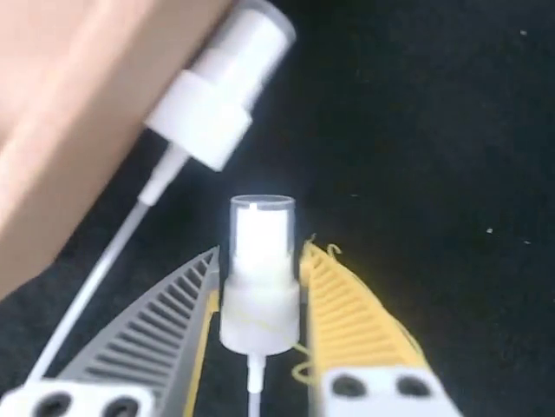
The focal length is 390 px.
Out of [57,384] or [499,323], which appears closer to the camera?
[57,384]

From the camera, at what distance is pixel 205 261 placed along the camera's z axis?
11.9 cm

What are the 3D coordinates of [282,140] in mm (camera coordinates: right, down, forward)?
(5, -22, 134)

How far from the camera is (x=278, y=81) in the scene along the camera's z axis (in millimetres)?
131

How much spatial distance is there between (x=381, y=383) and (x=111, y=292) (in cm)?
10.2

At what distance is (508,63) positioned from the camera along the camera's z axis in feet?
0.426

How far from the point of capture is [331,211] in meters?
0.139

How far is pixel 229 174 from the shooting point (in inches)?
5.39

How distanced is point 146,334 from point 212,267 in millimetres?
30

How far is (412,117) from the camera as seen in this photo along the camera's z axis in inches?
5.25

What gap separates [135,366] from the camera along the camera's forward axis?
3.28 inches

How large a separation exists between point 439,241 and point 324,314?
0.205ft

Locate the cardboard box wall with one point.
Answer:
[70, 130]

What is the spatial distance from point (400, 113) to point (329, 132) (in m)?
0.024

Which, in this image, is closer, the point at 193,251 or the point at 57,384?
the point at 57,384

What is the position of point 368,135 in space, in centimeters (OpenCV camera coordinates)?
(3.5, -2.3, 13.4)

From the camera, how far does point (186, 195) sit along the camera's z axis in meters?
0.138
